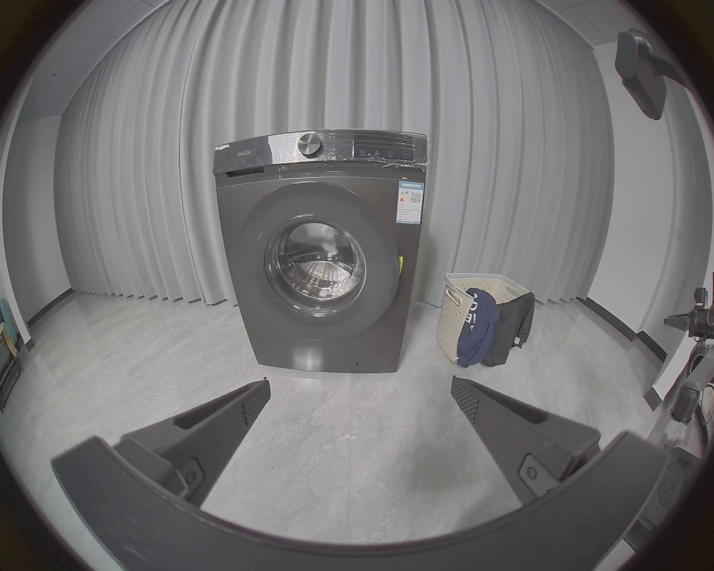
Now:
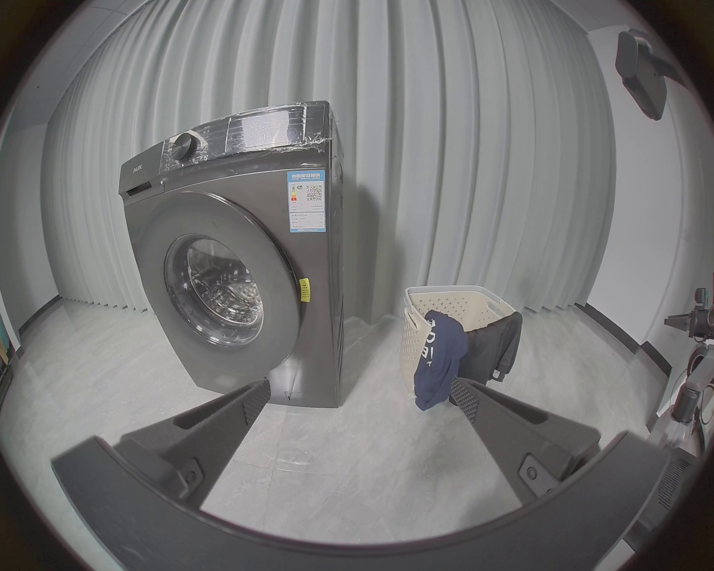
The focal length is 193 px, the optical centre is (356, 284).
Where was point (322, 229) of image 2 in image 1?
[418, 222]
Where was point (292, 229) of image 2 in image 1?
[398, 220]
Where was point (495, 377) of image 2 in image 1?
[517, 343]
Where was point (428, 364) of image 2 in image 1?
[471, 328]
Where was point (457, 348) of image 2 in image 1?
[493, 313]
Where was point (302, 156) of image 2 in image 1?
[410, 171]
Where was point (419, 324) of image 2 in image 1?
[462, 298]
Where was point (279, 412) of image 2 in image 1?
[344, 379]
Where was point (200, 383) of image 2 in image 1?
[265, 359]
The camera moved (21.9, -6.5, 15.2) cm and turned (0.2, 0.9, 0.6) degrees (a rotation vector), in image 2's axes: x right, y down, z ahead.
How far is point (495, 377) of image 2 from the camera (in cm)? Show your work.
Match in image 1: (517, 343)
Lens distortion: too large to triangulate
Estimated depth ≈ 54.0 cm
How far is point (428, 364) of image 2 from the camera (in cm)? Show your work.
Match in image 1: (471, 328)
Lens distortion: too large to triangulate
Estimated depth ≈ 50.1 cm
